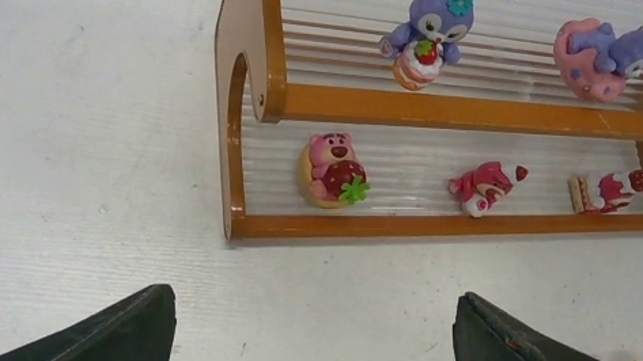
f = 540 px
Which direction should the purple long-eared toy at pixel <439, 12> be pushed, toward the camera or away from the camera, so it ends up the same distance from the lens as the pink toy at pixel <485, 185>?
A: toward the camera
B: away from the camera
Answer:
B
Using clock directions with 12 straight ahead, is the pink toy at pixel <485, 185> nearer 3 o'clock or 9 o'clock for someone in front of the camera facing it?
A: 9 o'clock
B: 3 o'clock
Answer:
A
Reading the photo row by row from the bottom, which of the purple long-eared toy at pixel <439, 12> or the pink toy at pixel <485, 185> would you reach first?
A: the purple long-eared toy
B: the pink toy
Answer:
B
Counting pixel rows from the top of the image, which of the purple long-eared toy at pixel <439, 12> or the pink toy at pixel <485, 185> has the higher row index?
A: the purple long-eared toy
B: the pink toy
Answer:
B
